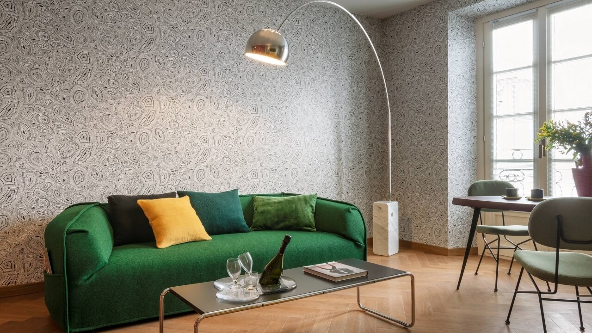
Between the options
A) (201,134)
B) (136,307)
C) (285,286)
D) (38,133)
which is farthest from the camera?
(201,134)

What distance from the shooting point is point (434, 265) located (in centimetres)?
430

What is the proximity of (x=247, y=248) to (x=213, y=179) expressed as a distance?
1222 mm

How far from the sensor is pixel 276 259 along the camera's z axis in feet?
7.20

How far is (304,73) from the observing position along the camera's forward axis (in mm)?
4840

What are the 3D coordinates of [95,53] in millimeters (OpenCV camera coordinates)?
(-1729, -975, 3643)

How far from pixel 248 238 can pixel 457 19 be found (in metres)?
3.46

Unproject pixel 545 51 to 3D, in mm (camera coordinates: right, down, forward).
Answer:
(2522, -1164, 4277)

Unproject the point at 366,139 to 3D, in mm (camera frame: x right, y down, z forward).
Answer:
(888, -335, 5320)

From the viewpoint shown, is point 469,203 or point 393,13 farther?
point 393,13

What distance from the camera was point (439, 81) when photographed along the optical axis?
485 centimetres

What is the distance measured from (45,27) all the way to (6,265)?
194 cm

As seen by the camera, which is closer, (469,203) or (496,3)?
(469,203)

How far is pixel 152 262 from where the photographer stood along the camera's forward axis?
2832mm

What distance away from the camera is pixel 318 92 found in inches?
195

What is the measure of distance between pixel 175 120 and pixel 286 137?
125cm

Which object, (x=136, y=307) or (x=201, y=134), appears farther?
(x=201, y=134)

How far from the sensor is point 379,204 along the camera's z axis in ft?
15.8

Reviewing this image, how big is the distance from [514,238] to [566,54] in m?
1.93

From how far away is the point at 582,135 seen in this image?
9.83 feet

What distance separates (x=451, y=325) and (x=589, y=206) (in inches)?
43.0

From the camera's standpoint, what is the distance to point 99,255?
8.71 ft

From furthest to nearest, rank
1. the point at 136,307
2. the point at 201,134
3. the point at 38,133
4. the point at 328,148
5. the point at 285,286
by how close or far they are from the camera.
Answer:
the point at 328,148
the point at 201,134
the point at 38,133
the point at 136,307
the point at 285,286
